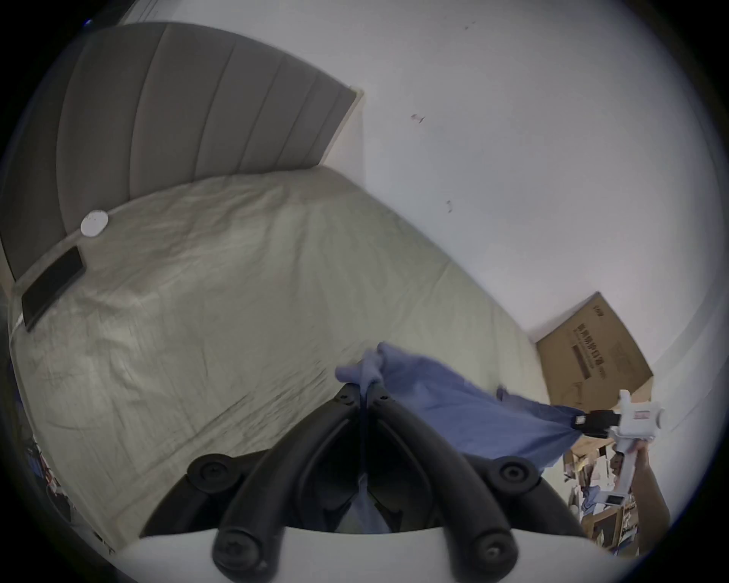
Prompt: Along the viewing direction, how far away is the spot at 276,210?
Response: Somewhere near 44.3 centimeters.

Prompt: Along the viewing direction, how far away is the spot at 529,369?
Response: Somewhere near 69.1 centimeters.

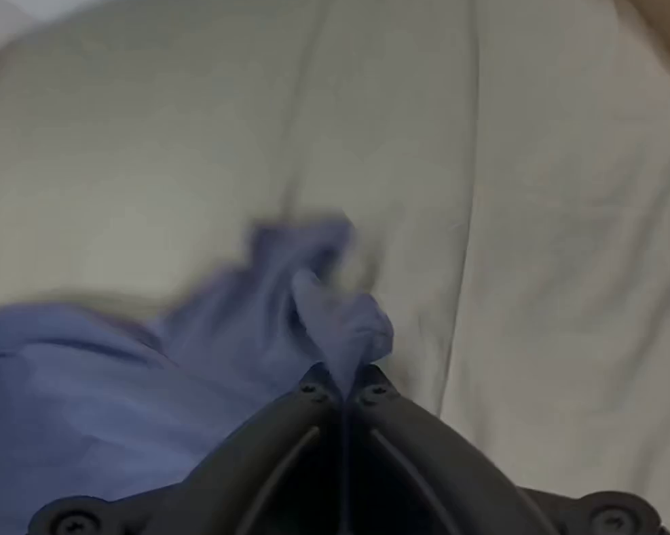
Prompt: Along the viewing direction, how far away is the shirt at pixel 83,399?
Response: Somewhere near 25.4 centimeters.

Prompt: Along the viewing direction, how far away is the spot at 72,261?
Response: Somewhere near 33.7 centimeters.

